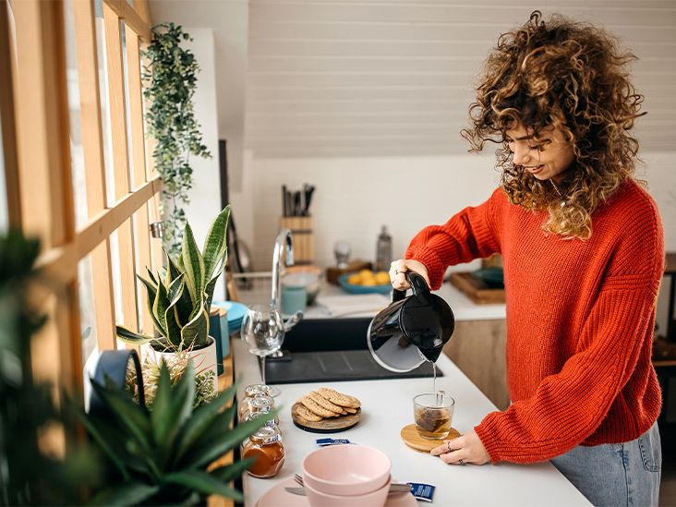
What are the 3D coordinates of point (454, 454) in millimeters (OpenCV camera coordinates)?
(253, 436, 1522)

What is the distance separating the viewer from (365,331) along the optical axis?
275cm

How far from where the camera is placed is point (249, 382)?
2076mm

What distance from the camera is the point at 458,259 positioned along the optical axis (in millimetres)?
2027

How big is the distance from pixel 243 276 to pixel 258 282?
0.90 feet

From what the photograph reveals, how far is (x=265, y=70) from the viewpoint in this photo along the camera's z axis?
3.30 meters

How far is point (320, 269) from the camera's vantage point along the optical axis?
3801mm

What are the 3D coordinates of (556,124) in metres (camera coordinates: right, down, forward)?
(0.43, -0.25, 1.38)

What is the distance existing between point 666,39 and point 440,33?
1092 millimetres

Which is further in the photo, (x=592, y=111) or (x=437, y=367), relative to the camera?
(x=437, y=367)

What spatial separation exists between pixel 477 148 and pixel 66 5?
1.11 meters

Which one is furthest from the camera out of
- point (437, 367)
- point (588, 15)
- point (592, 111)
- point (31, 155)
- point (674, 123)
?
point (674, 123)

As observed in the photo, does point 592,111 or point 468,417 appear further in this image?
point 468,417

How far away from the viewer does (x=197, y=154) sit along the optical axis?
242cm

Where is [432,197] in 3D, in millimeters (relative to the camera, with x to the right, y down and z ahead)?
(541, -322, 4023)

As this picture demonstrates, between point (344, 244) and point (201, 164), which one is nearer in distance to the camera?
point (201, 164)

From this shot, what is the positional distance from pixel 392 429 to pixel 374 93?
2170mm

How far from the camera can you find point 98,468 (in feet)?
2.13

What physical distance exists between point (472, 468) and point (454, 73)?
2368mm

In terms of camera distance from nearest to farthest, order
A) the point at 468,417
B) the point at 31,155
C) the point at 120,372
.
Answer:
1. the point at 31,155
2. the point at 120,372
3. the point at 468,417

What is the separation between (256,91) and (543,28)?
213 centimetres

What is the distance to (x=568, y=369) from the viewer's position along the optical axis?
148 centimetres

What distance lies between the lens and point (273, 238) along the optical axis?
394 cm
